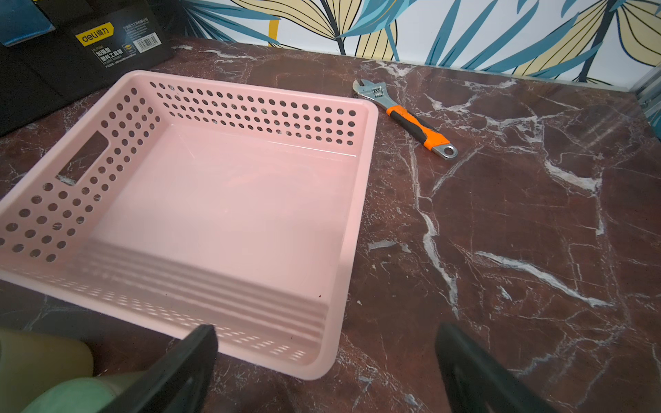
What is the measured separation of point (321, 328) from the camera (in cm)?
23.4

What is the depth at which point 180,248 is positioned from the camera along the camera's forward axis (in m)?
0.281

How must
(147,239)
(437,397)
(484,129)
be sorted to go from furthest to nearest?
(484,129), (147,239), (437,397)

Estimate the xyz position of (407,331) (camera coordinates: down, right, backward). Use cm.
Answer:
(12.0, 8.3, -23.2)

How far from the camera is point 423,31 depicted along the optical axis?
1.388 ft

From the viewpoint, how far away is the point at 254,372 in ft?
0.728

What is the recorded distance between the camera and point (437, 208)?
0.966ft

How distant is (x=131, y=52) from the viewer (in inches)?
16.69

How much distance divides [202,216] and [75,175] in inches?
8.76

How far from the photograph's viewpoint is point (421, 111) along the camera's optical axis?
37.5 centimetres

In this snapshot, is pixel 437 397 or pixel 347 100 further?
pixel 347 100

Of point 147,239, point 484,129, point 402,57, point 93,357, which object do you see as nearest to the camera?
point 93,357

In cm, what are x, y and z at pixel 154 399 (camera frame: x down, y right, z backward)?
(5.0, -4.6, -6.3)

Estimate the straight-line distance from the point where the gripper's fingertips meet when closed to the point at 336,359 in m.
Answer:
0.157

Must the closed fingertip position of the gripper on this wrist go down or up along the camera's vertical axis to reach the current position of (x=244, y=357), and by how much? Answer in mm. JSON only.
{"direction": "down", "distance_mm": 46}

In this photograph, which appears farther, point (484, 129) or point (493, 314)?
point (484, 129)

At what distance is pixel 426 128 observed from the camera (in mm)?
338

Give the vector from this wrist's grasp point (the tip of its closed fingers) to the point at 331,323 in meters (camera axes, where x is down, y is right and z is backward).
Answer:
(0.028, 0.004, -0.068)

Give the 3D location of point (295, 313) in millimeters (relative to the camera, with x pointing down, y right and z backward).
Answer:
(107, -30, -242)

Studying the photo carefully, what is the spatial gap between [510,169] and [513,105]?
0.128 metres

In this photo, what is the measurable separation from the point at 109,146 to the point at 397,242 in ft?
1.250

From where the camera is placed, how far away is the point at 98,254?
0.281 meters

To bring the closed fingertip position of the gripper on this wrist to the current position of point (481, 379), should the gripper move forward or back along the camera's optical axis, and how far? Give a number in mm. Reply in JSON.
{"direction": "back", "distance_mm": 26}

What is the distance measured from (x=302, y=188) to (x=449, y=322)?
0.218 m

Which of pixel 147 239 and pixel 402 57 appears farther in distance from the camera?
pixel 402 57

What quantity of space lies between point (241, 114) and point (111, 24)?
0.969 feet

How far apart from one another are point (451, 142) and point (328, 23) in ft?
1.047
